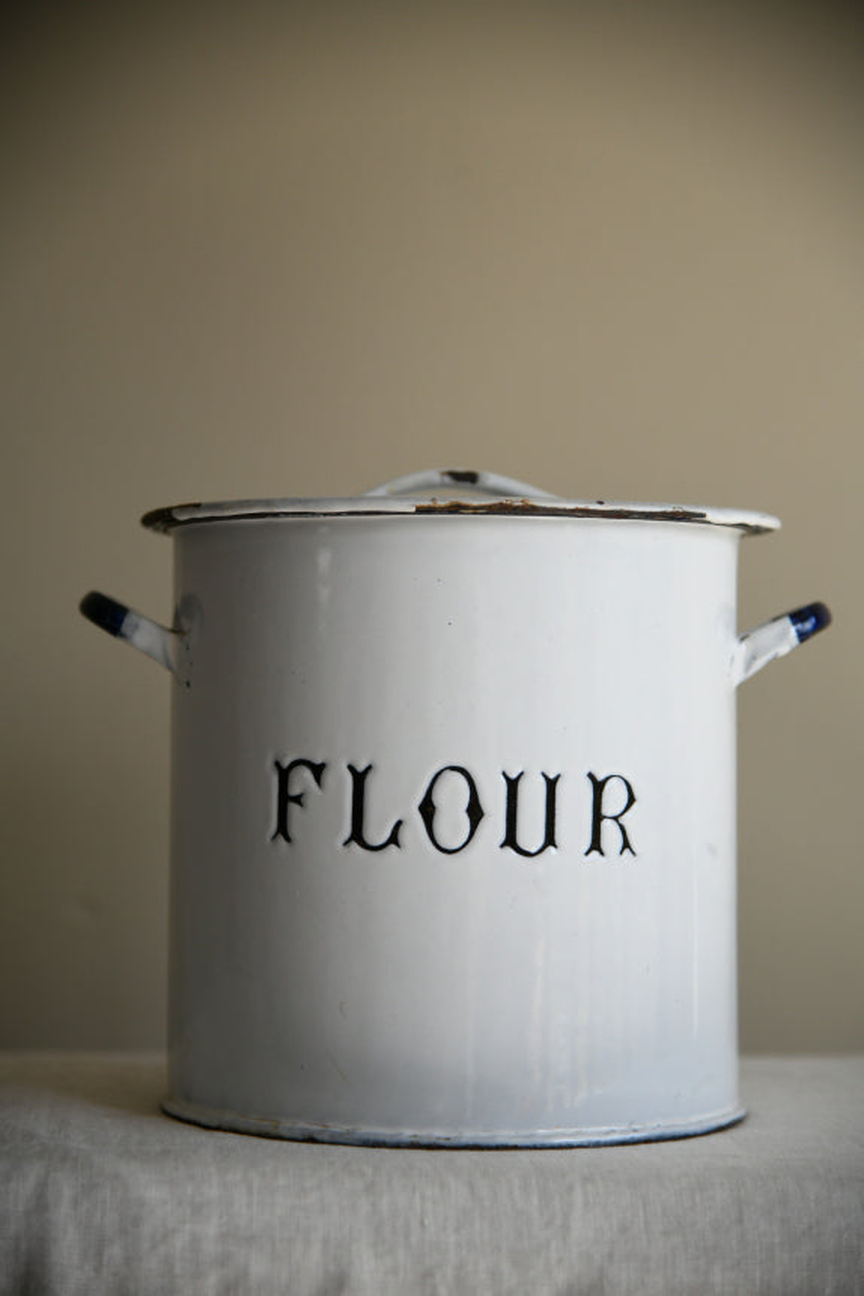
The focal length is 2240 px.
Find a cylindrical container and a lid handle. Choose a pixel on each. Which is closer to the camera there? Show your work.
Cylindrical container: at (456, 816), depth ≈ 90.7 cm
Lid handle: at (461, 480), depth ≈ 102.2 cm
Depths: 90.7 < 102.2
Closer: cylindrical container
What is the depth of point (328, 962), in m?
0.916
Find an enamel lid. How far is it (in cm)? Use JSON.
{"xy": [453, 505], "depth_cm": 90.2}
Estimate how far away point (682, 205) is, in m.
1.301
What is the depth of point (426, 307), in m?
1.281
